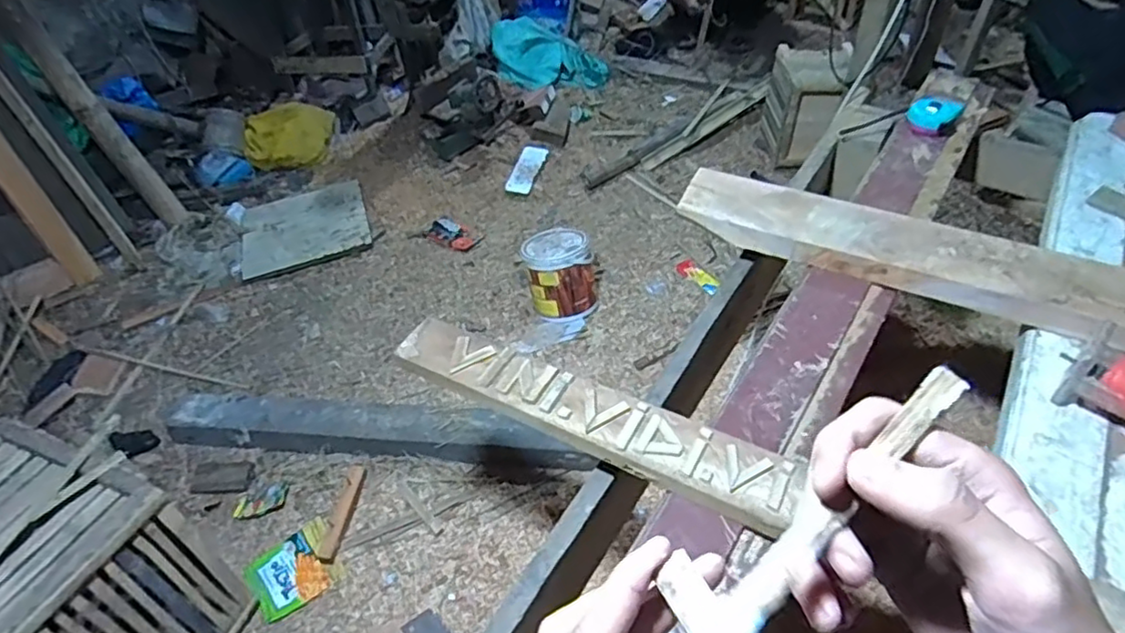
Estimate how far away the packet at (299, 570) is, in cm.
133.9
